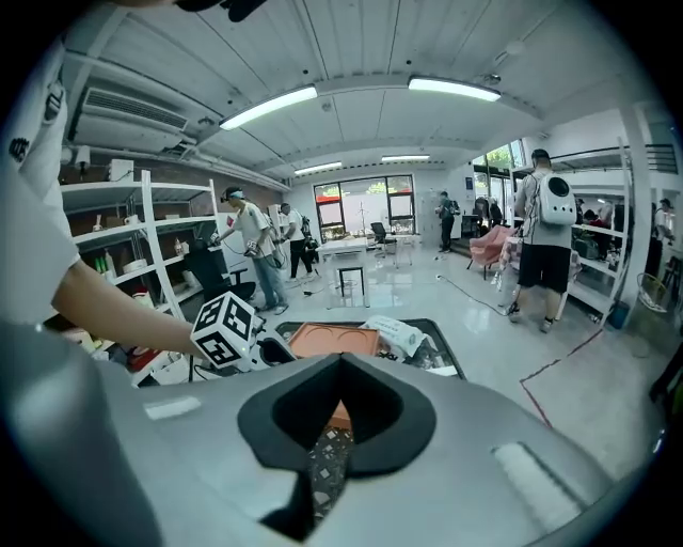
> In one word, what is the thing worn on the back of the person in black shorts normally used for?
Carrying
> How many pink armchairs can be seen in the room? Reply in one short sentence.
There is one pink armchair.
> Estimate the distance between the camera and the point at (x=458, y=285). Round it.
~2.2 meters
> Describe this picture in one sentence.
A wide fisheye view from a gripper shows a bright indoor workspace with white shelves, chairs, a tray of items in front, and several people standing around the room.
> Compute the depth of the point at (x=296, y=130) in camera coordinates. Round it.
~2.2 meters
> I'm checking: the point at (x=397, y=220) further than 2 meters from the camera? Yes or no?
yes
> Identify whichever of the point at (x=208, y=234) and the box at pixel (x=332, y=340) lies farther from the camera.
the point at (x=208, y=234)
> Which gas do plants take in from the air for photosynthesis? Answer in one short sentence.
Plants take in carbon dioxide.
